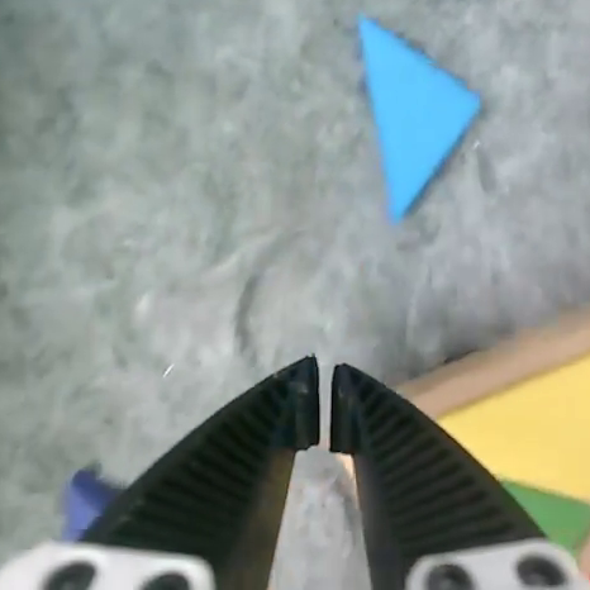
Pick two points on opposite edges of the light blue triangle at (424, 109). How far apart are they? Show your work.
True size: about 2.5 cm
Edges: (375, 118), (479, 100)
Size in the image = sqrt((479 - 375)^2 + (118 - 100)^2) = 106 px
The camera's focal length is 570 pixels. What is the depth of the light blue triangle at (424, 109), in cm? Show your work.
Depth = focal length * true size / size in the image = 570 * 2.5 / 106 = 13.4 cm
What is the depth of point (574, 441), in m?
0.165
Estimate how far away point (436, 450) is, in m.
0.099
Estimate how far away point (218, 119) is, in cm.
14.1
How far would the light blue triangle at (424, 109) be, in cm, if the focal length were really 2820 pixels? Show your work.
Depth = focal length * true size / size in the image = 2820 * 2.5 / 106 = 66.5 cm
